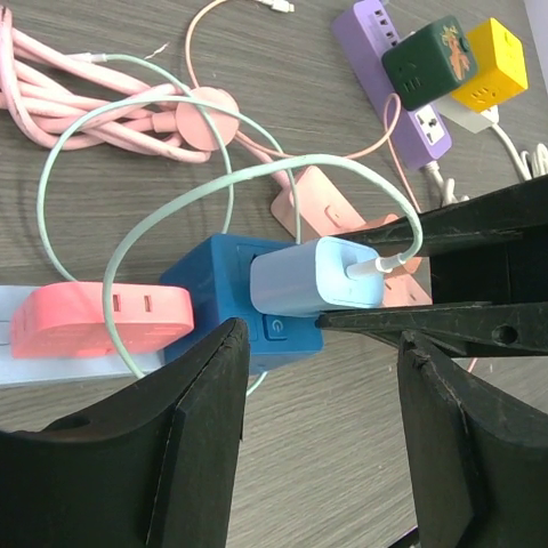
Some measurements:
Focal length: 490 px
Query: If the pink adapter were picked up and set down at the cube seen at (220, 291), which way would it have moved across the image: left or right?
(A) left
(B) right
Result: (B)
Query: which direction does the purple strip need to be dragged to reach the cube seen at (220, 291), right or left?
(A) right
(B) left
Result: (B)
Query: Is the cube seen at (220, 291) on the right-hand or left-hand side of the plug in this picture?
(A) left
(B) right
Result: (A)
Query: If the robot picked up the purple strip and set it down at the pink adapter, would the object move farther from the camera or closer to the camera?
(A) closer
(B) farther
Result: (A)
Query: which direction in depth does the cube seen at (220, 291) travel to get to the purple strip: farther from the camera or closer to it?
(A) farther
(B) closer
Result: (A)
